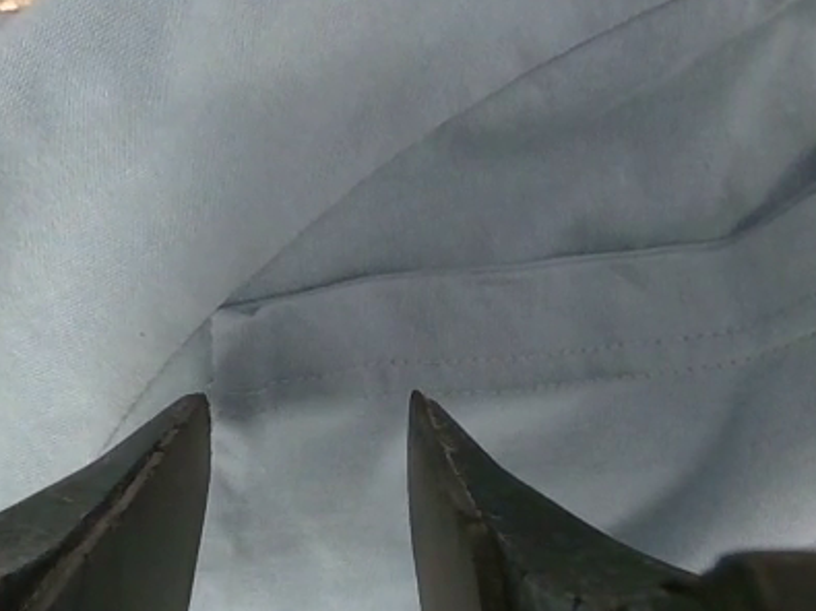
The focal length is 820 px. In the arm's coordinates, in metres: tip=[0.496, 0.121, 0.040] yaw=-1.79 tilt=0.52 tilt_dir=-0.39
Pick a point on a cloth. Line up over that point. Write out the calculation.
Cloth: pixel (573, 133)
Going straight down, the gripper lands at: (300, 369)
Offset right in the image ≈ 0.053 m
Offset up in the image ≈ 0.047 m
Image right, in the arm's axes = (cos(yaw), sin(yaw)) = (cos(-1.79), sin(-1.79)) = (-0.217, -0.976)
Image up, in the arm's axes = (-sin(yaw), cos(yaw)) = (0.976, -0.217)
Move = offset right · image right + offset up · image up = 0.053 · (-0.217, -0.976) + 0.047 · (0.976, -0.217) = (0.034, -0.062) m
Target = tip + move = (0.496, 0.121) + (0.034, -0.062) = (0.530, 0.059) m
Length of the move = √(0.034² + (-0.062)²) = 0.071 m
Lined up to begin with (within 0.02 m)? 0.071 ≥ 0.02, so no
